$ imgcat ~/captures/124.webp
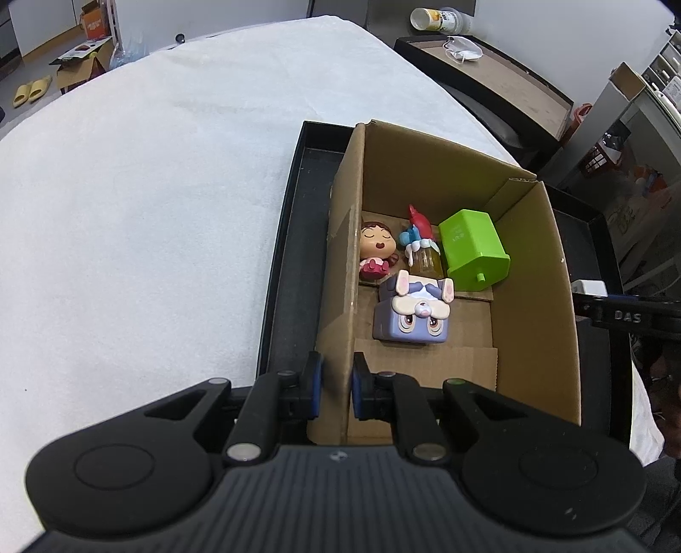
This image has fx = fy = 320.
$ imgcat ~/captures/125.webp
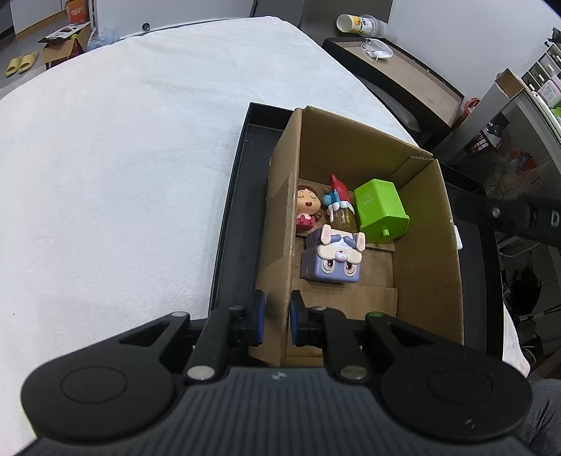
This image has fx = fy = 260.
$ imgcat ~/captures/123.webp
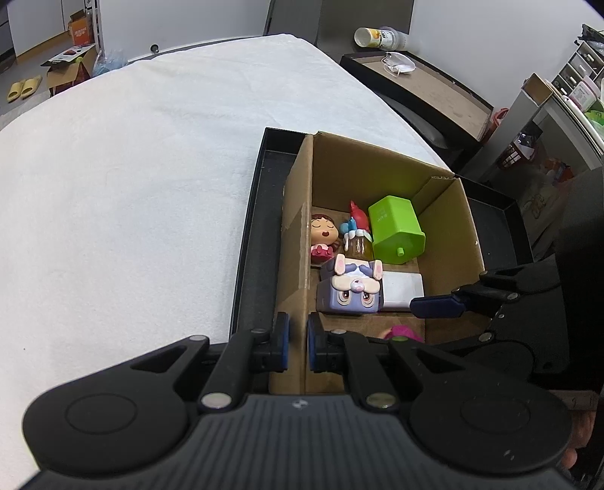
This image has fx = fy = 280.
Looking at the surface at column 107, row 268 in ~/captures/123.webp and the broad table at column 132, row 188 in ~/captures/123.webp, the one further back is the broad table at column 132, row 188 in ~/captures/123.webp.
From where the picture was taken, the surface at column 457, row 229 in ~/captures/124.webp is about 22.9 cm away.
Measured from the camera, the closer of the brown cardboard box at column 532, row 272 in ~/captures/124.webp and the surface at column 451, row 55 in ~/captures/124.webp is the brown cardboard box at column 532, row 272 in ~/captures/124.webp.
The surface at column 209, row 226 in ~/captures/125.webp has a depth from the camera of 24.2 cm.
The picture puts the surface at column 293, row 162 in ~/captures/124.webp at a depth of 25.2 cm.
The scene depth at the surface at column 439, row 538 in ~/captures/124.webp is 3.6 cm.
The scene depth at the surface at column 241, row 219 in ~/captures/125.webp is 24.8 cm.
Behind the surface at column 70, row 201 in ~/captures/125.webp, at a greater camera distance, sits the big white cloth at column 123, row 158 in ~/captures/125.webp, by 3.5 cm.
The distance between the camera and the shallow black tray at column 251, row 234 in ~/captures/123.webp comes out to 26.4 cm.
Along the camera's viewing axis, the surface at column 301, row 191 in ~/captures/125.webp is 23.3 cm out.
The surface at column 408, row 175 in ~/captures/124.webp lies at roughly 22.2 cm from the camera.
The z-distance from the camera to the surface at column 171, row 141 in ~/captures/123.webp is 30.1 cm.
